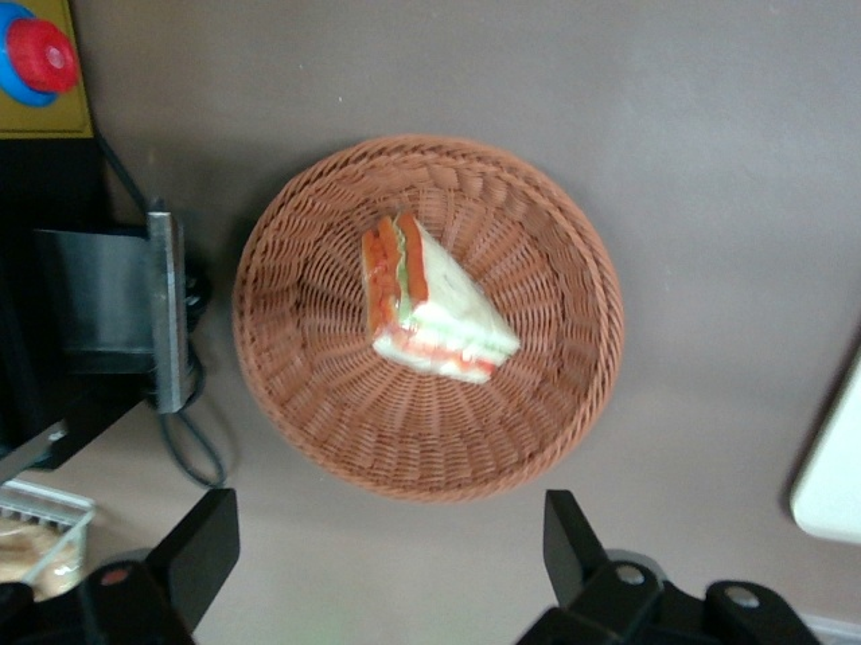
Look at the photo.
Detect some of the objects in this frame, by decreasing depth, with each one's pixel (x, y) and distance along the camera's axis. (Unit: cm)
- clear plastic container: [42, 528], 51.6 cm
- brown wicker basket: [306, 355], 45.4 cm
- red push button: [39, 53], 31.6 cm
- sandwich wedge: [425, 313], 30.2 cm

